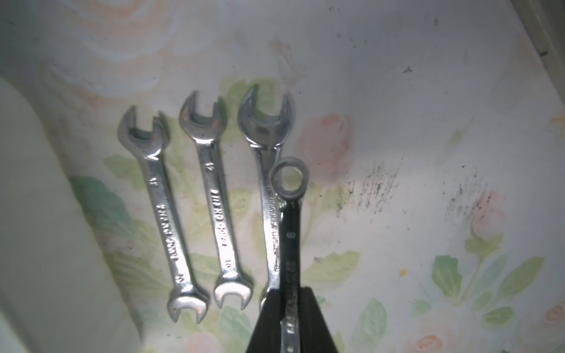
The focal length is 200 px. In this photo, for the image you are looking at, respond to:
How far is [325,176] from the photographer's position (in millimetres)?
150

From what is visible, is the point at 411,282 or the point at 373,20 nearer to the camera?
the point at 373,20

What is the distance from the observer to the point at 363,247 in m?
0.168

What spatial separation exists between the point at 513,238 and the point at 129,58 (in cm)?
33.4

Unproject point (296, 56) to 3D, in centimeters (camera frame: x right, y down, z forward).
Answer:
(0.8, -7.6, 12.8)

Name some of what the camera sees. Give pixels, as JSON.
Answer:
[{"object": "small silver wrench", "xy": [290, 195]}]

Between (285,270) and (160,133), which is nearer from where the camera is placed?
(285,270)

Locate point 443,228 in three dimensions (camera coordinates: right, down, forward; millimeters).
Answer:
(138, 38, 173)

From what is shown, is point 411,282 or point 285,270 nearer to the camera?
point 285,270

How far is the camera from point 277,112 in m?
0.135

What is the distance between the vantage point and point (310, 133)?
0.141 metres

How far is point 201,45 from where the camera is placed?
0.121 m

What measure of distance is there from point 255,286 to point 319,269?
5.5cm

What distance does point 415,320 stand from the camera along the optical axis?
195 mm

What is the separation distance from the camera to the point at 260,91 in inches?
5.14

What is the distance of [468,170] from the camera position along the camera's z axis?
0.532ft

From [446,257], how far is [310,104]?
7.02 inches

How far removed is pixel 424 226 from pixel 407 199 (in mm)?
31
